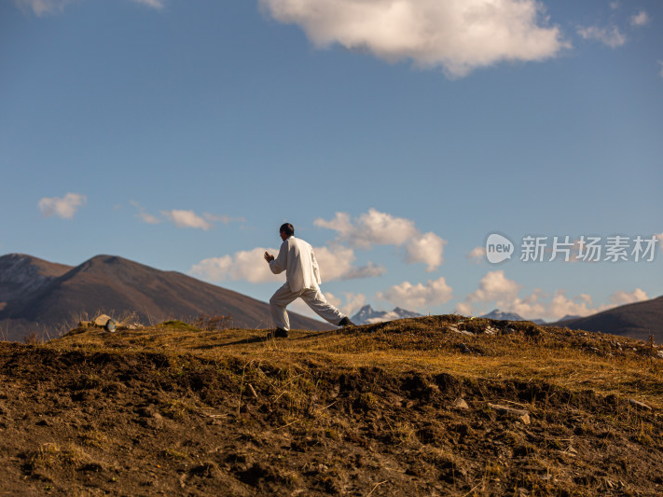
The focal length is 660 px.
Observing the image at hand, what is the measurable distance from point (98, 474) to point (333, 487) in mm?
1859

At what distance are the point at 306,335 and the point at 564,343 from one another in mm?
5261

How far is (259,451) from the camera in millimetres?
5853

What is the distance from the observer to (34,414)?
19.7 feet

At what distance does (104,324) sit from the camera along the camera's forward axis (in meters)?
17.3

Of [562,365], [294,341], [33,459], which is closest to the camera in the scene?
[33,459]

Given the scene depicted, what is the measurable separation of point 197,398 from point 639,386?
603 centimetres

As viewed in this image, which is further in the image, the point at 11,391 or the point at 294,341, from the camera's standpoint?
the point at 294,341

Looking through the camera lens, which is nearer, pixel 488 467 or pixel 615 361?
pixel 488 467

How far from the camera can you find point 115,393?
6591 millimetres

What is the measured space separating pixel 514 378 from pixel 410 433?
257cm

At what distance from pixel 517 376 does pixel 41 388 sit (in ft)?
19.3

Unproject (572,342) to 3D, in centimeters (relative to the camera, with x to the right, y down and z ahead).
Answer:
(479, 188, 1329)

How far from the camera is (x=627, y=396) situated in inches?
325

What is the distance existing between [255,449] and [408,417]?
181cm

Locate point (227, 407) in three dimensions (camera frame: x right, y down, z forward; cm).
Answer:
(-104, 160, 665)

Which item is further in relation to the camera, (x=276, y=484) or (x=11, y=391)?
(x=11, y=391)

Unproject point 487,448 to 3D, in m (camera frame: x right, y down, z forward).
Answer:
(1.50, 1.93, 6.43)

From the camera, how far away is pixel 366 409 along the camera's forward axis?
6999 mm

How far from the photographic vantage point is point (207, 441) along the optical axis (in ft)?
19.5

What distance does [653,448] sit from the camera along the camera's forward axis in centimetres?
687

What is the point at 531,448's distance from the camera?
646 cm

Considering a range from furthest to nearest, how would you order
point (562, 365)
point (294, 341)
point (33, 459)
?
1. point (294, 341)
2. point (562, 365)
3. point (33, 459)
